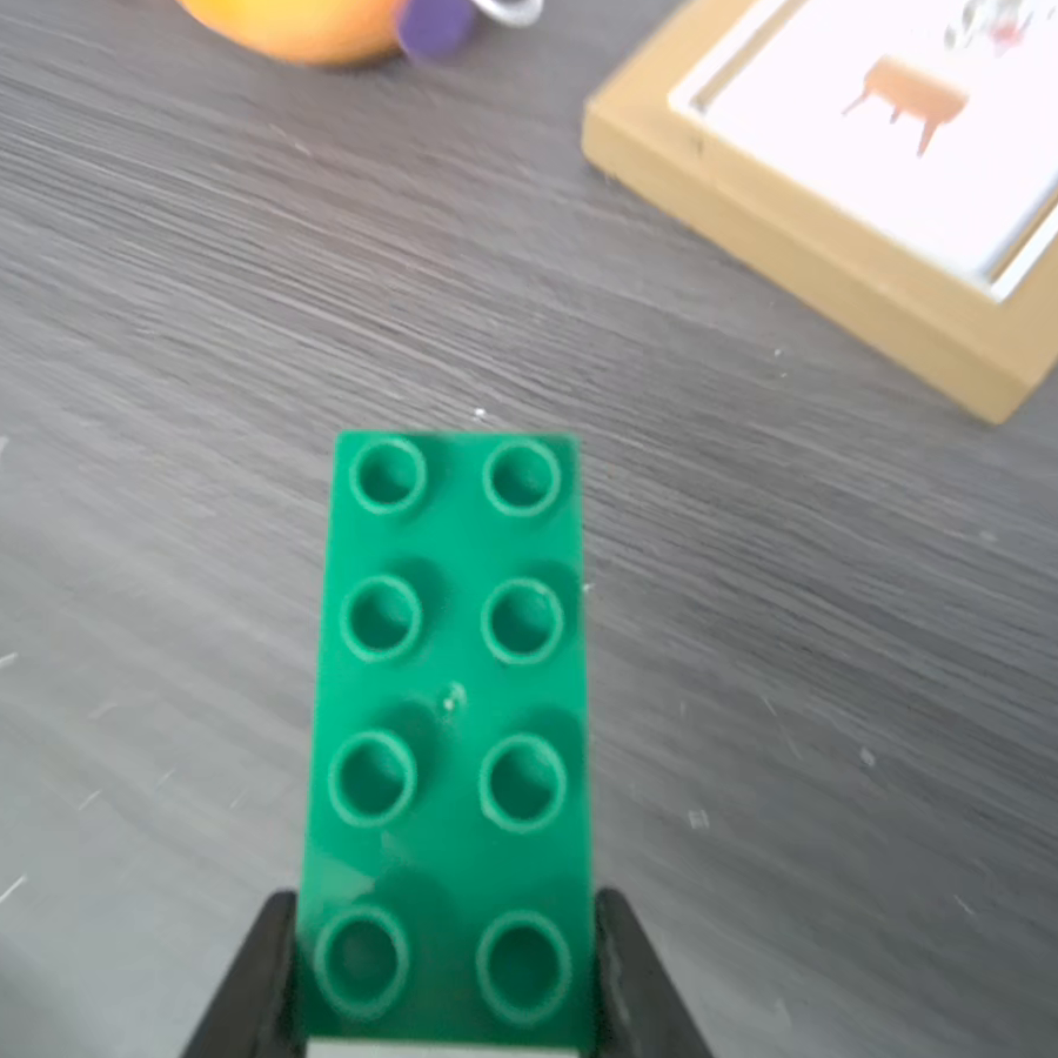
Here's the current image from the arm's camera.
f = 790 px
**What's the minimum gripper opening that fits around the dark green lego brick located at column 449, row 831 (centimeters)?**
About 2.8 cm across.

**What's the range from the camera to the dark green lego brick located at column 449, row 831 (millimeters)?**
Its depth is about 79 mm.

